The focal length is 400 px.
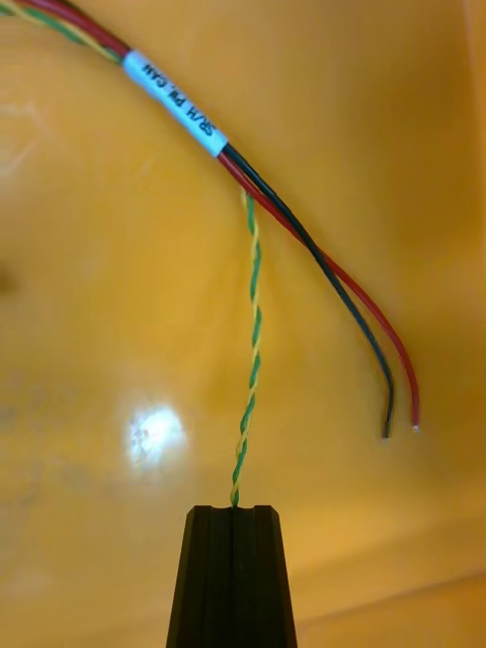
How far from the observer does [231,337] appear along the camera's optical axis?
10.7 centimetres

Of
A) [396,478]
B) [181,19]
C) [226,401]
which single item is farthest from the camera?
[396,478]

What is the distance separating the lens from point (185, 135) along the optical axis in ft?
0.275

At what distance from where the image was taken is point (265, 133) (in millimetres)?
85

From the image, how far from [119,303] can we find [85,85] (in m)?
0.047

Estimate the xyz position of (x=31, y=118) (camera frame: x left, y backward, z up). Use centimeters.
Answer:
(4.1, -8.0, 4.1)

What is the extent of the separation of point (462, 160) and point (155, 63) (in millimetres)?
70

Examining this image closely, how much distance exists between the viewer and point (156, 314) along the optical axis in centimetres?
10.2

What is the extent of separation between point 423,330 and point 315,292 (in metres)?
0.034

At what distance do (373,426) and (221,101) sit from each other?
102 millimetres

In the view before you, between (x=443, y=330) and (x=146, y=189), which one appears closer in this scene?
(x=146, y=189)

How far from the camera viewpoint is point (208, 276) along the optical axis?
0.324 feet

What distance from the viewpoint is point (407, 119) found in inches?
3.37

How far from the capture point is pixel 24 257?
9.3cm

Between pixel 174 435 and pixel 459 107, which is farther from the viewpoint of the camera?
pixel 174 435

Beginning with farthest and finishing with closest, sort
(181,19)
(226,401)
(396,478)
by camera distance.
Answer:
(396,478) → (226,401) → (181,19)

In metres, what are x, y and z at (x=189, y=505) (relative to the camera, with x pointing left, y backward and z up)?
(0.015, -0.137, -0.063)

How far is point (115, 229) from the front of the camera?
0.301 feet

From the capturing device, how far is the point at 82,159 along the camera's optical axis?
3.32 inches

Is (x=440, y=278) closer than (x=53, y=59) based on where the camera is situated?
No

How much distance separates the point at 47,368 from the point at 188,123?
0.236 ft

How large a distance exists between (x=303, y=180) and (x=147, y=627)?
0.190 metres

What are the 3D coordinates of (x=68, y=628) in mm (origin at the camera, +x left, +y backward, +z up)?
(70, -167, -128)
